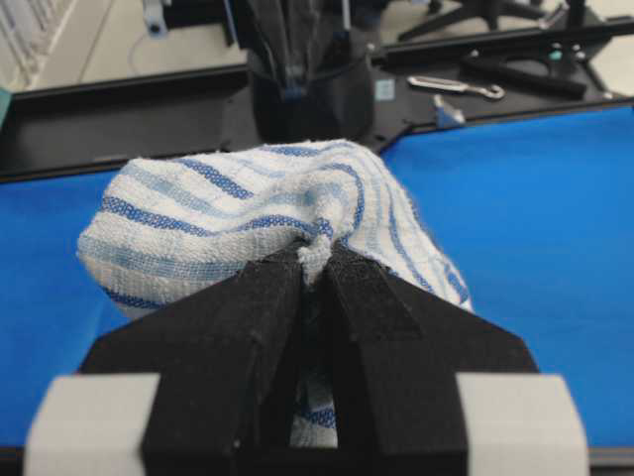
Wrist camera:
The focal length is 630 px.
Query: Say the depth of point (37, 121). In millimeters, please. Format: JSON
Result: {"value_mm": 791}
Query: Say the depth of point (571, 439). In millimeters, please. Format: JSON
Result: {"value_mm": 86}
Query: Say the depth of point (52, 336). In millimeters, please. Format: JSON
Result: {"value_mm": 95}
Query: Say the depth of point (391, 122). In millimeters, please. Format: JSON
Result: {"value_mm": 655}
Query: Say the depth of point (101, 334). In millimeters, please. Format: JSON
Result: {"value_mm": 97}
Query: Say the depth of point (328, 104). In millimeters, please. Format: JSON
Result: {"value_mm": 603}
